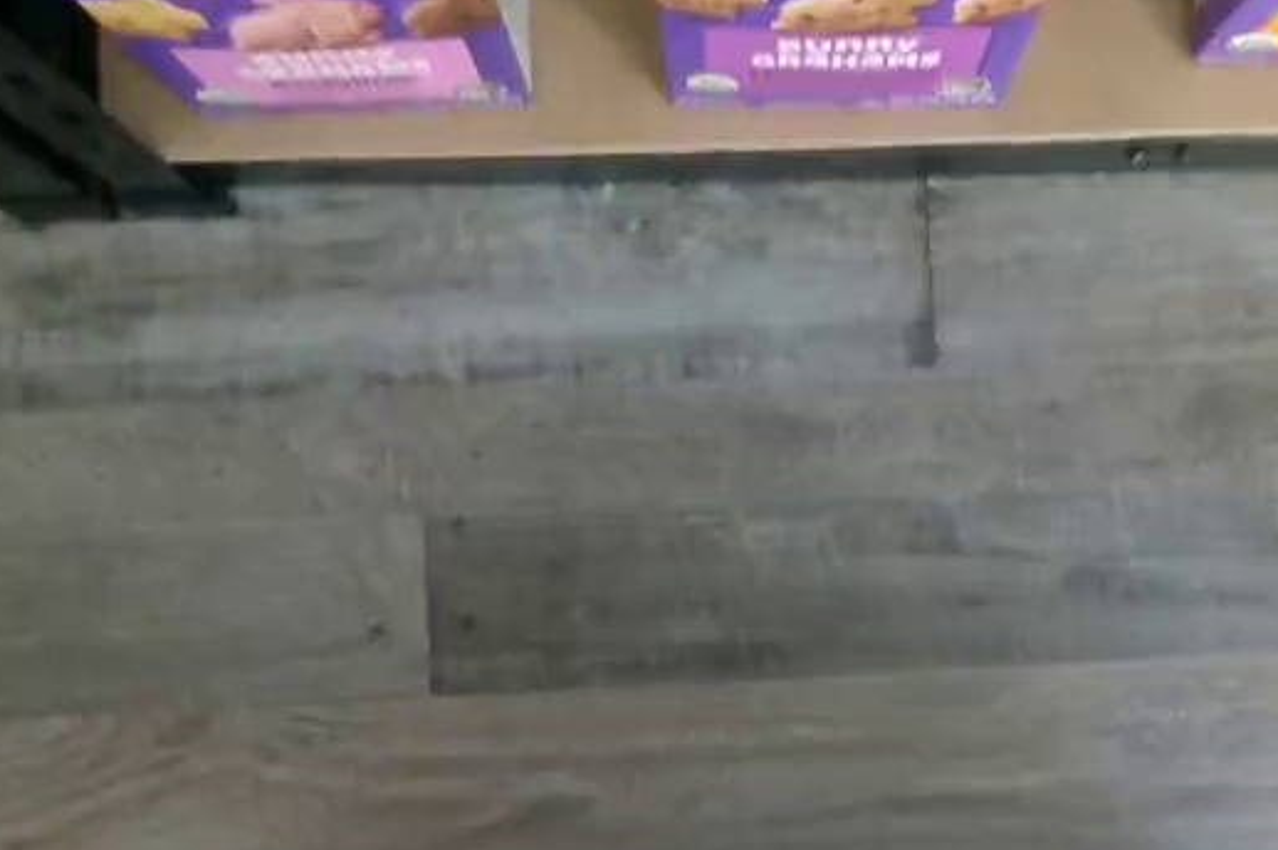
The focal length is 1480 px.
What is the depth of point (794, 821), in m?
0.687
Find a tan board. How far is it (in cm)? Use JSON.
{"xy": [1111, 72], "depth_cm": 62.8}
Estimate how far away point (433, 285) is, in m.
0.695
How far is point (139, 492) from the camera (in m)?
0.691
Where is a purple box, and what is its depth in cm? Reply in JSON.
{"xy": [236, 53], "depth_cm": 54.5}
